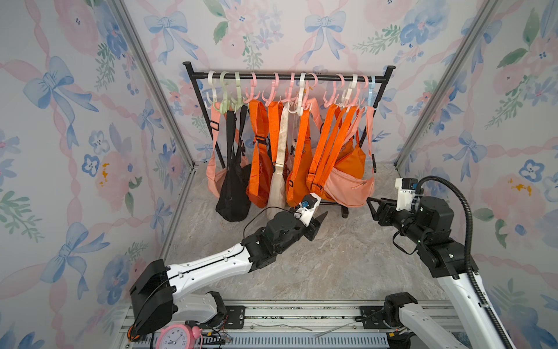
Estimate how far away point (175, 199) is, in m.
1.146
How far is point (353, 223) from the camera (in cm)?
99.9
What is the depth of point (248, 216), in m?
1.023
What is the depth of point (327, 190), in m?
0.911
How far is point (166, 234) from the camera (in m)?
1.014
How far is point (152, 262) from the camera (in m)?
0.439
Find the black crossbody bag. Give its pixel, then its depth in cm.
(233, 198), 84.3 cm
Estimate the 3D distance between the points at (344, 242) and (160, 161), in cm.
89.4
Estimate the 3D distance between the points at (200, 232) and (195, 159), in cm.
47.9
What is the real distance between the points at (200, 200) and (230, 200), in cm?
31.3
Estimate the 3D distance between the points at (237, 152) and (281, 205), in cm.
27.5
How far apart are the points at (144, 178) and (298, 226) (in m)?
0.654
